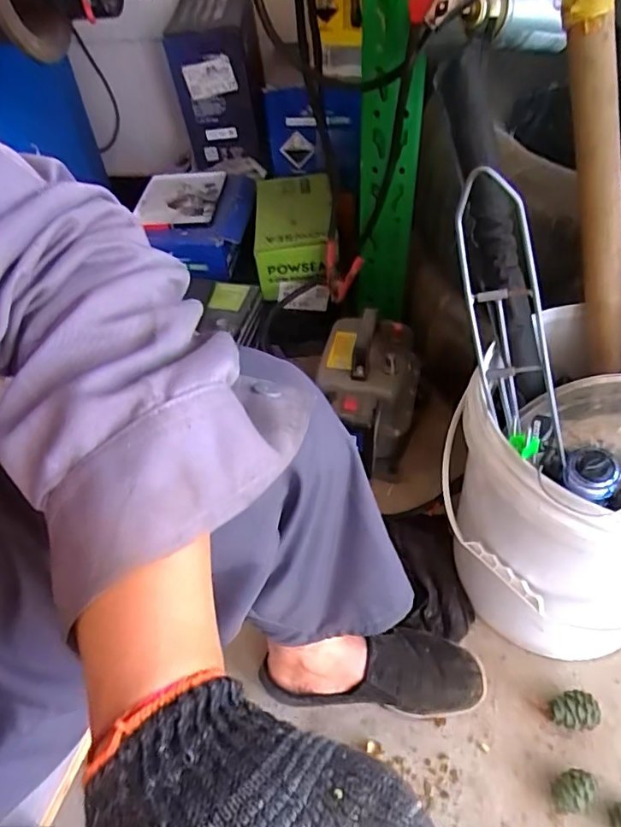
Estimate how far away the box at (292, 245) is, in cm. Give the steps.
Opposite edges: (282, 177), (275, 301)
Actual size ≈ 22.8 cm
Size in the image = √((282 − 275)² + (301 − 177)²) = 124 px
Focal length ≈ 560 px
Depth = focal length × actual size / size in the image = 560 × 22.8 / 124 = 103.0 cm
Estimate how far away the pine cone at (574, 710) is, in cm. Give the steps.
Opposite edges: (547, 709), (600, 709)
Actual size ≈ 6.1 cm
Size in the image = 600 − 547 = 53 px
Depth = focal length × actual size / size in the image = 560 × 6.1 / 53 = 64.5 cm
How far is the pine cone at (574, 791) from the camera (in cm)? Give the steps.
Opposite edges: (551, 790), (596, 790)
Actual size ≈ 4.9 cm
Size in the image = 596 − 551 = 45 px
Depth = focal length × actual size / size in the image = 560 × 4.9 / 45 = 61.0 cm
